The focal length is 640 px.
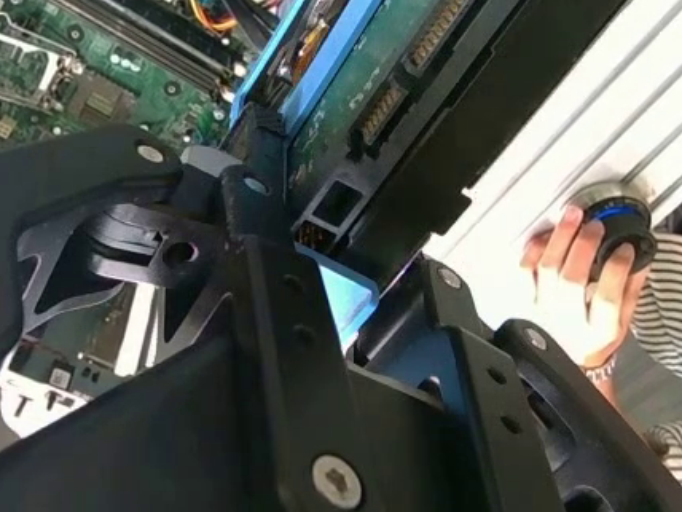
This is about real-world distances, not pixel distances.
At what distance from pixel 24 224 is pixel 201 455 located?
3.7cm

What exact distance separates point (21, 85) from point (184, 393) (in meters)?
0.427

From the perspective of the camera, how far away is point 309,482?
6.3 centimetres

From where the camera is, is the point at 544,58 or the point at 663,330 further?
the point at 663,330

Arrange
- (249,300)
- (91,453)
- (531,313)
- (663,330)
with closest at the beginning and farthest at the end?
(91,453)
(249,300)
(531,313)
(663,330)

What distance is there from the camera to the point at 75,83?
1.390 feet

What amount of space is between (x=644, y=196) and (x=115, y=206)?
54.0cm

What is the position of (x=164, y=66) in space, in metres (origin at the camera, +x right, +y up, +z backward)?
(-0.122, 0.131, -0.420)

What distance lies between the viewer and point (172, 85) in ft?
1.425

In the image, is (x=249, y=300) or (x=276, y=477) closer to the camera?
(x=276, y=477)

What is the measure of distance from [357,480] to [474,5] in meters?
0.074

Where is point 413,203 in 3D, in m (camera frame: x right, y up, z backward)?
(0.013, 0.010, -0.119)

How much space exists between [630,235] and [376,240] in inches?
17.76

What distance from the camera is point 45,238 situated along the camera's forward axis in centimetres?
8.6

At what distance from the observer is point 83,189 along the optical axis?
0.089 metres

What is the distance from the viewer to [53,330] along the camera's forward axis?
426 mm

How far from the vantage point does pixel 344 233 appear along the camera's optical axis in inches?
4.80

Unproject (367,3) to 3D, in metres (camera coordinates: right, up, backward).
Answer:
(0.005, 0.051, -0.127)

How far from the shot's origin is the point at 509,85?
107 millimetres

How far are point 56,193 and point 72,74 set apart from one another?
1.262ft

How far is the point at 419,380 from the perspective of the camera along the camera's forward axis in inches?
4.18

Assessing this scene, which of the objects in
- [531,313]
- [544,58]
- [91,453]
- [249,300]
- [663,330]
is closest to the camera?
[91,453]

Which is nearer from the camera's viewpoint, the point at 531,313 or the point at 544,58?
the point at 544,58
